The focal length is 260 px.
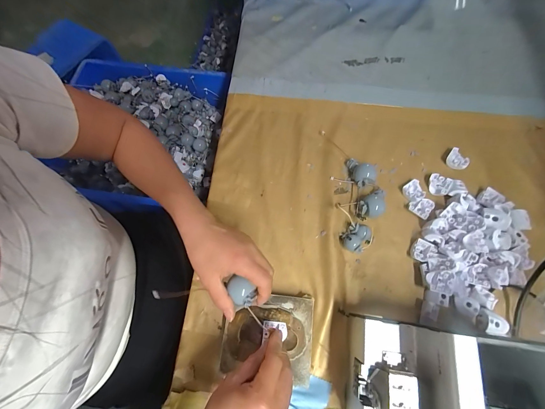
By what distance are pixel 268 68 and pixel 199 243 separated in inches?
16.53

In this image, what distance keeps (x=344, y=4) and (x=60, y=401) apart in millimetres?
822

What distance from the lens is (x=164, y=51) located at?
202.5cm

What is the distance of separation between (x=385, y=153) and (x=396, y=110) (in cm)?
10.1

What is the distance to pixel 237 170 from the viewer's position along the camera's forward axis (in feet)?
1.498

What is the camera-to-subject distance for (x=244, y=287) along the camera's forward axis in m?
0.294

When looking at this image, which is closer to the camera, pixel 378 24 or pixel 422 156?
pixel 422 156

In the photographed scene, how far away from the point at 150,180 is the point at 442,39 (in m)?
0.668

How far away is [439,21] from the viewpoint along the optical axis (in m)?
0.581

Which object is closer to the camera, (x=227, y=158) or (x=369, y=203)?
(x=369, y=203)

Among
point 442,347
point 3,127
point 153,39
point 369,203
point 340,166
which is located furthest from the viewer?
point 153,39

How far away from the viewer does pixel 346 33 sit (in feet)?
1.876

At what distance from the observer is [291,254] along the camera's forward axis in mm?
400

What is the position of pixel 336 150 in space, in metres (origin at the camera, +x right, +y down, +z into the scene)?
(0.115, -0.098, 0.461)

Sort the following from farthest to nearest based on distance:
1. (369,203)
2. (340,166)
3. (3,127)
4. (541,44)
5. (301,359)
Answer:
1. (541,44)
2. (340,166)
3. (369,203)
4. (301,359)
5. (3,127)

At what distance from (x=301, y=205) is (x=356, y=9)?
1.682ft

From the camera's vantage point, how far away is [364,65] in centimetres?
53.4

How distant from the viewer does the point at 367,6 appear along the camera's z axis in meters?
0.601

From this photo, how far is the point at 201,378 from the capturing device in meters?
0.341

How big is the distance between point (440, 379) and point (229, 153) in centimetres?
41.7

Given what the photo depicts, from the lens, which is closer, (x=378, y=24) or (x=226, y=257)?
(x=226, y=257)

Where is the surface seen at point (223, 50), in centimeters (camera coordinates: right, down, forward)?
(-24.6, -77.5, 128.9)

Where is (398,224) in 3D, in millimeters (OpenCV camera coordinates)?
(205, 33, 418)
